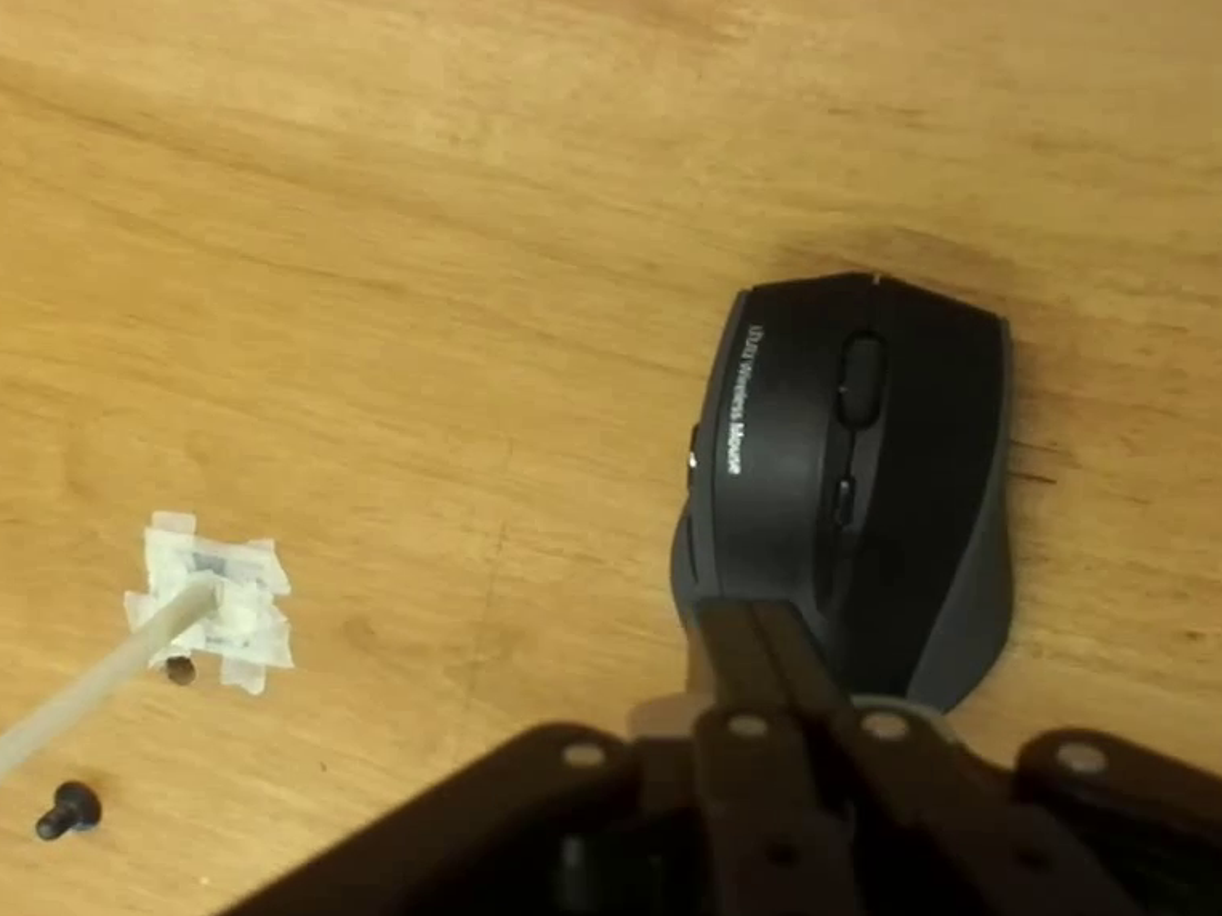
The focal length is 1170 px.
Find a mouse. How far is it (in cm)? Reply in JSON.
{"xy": [857, 474], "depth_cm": 22.8}
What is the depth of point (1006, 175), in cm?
23.3
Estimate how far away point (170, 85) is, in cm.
27.7
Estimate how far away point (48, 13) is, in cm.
28.0
